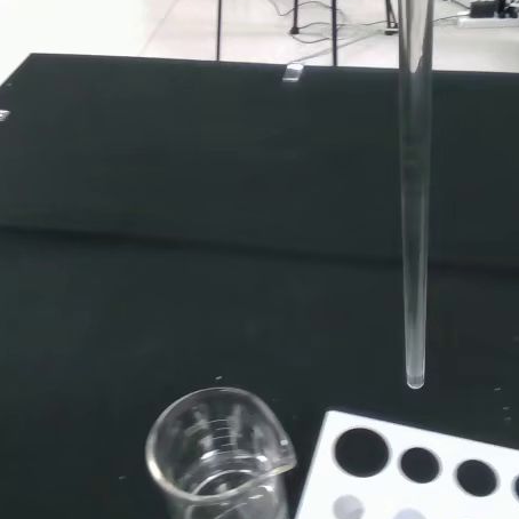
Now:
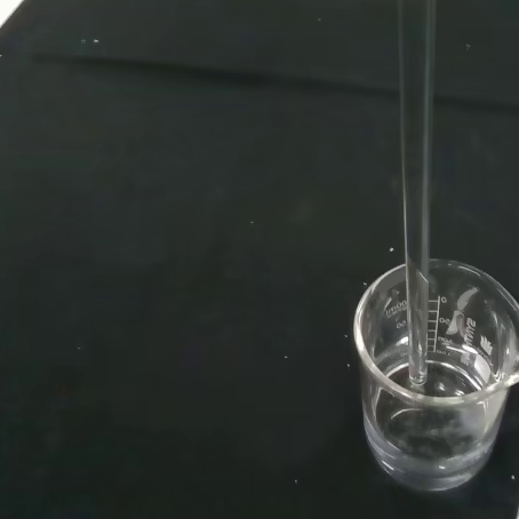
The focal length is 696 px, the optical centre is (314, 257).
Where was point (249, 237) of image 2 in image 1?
[94, 374]
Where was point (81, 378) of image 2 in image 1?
out of view
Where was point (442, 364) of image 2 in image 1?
[241, 470]
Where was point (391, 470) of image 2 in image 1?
out of view
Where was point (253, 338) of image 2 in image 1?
[89, 463]
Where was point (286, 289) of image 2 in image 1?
[122, 418]
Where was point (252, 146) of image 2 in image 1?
[103, 295]
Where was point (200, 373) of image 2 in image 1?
[40, 497]
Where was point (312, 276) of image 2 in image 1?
[146, 404]
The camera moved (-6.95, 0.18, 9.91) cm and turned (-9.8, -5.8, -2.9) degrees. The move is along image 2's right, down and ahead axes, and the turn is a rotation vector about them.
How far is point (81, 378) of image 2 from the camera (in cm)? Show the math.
In image 1: out of view, so can't triangulate
Depth ≈ 38.2 cm
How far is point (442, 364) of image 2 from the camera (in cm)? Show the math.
In image 1: (241, 470)
Lens distortion: small
Without the rotation = (241, 470) rotated by (9.8, 5.8, 2.9) degrees = (306, 342)
Disparity in x = 306 - 442 = -136 px
Pixels from centre = 306 - 314 = -8 px
Depth = (focal length × move right - pixels from centre × move ahead) / disparity = (696 × (-6.95) - (-8) × 9.91) / (-136) = (-4837.2 - (-79.28)) / (-136) = -4757.92 / (-136) = 35.0 cm
